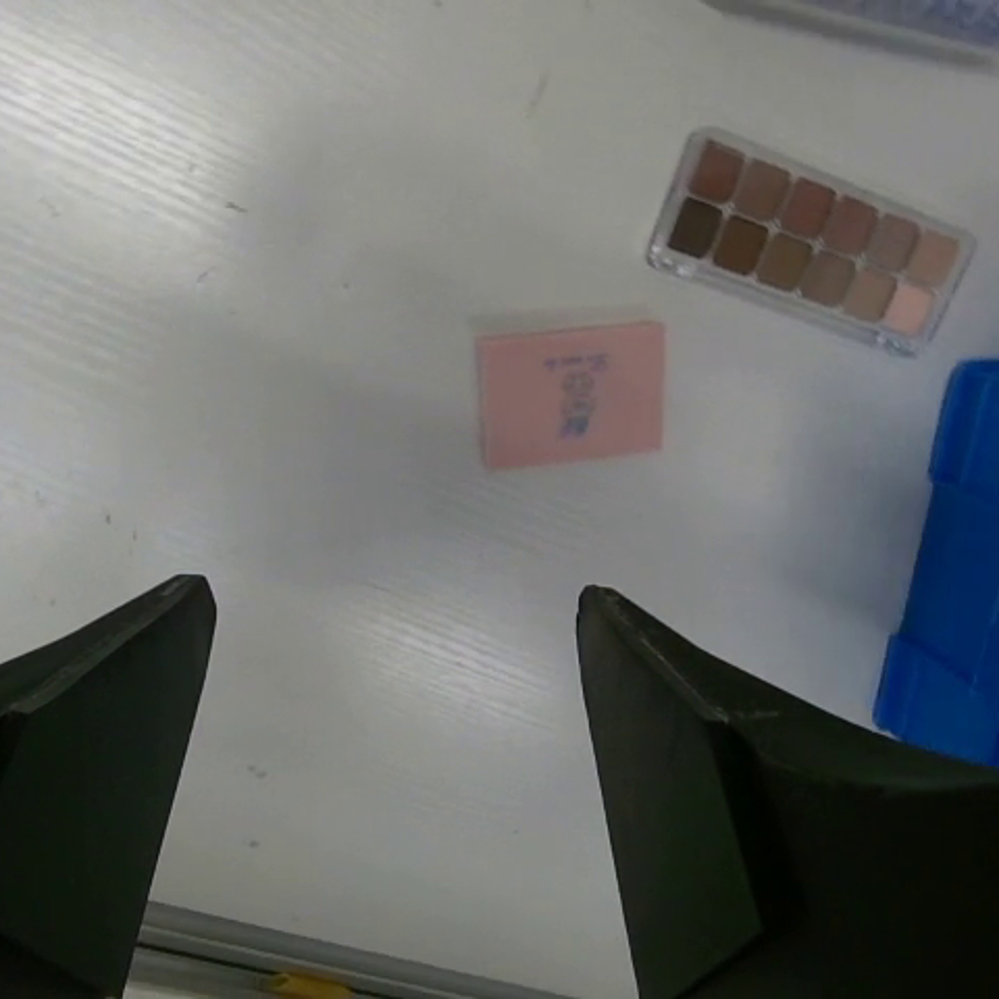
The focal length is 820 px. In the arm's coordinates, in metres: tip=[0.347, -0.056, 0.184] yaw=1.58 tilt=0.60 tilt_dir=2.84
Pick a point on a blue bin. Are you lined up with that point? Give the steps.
Blue bin: pixel (985, 681)
Where the gripper would land, going straight down: (316, 412)
Offset right in the image ≈ 0.275 m
Offset up in the image ≈ -0.116 m
Image right, in the arm's axes = (cos(yaw), sin(yaw)) = (cos(1.58), sin(1.58)) = (-0.009, 1.000)
Image up, in the arm's axes = (-sin(yaw), cos(yaw)) = (-1.000, -0.009)
Move = offset right · image right + offset up · image up = 0.275 · (-0.009, 1.000) + (-0.116) · (-1.000, -0.009) = (0.114, 0.276) m
Target = tip + move = (0.347, -0.056) + (0.114, 0.276) = (0.461, 0.220) m
Length of the move = √(0.114² + 0.276²) = 0.299 m
Lined up (within 0.02 m)? 0.299 ≥ 0.02, so no
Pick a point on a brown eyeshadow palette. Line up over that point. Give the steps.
Brown eyeshadow palette: pixel (762, 227)
Where the gripper would land, going straight down: (316, 412)
Offset right in the image ≈ 0.172 m
Offset up in the image ≈ 0.067 m
Image right, in the arm's axes = (cos(yaw), sin(yaw)) = (cos(1.58), sin(1.58)) = (-0.009, 1.000)
Image up, in the arm's axes = (-sin(yaw), cos(yaw)) = (-1.000, -0.009)
Move = offset right · image right + offset up · image up = 0.172 · (-0.009, 1.000) + 0.067 · (-1.000, -0.009) = (-0.069, 0.171) m
Target = tip + move = (0.347, -0.056) + (-0.069, 0.171) = (0.278, 0.115) m
Length of the move = √((-0.069)² + 0.171²) = 0.184 m
Lined up before moving (within 0.02 m)? 0.184 ≥ 0.02, so no
